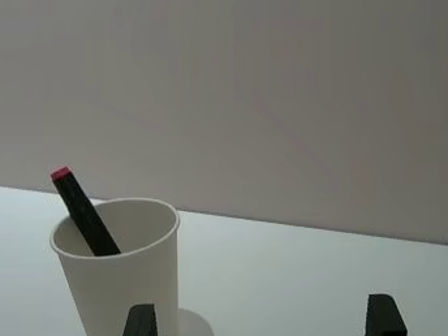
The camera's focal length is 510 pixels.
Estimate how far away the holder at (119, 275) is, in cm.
34.5
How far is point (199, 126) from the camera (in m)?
0.580
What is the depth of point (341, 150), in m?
0.528
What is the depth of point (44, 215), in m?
0.637
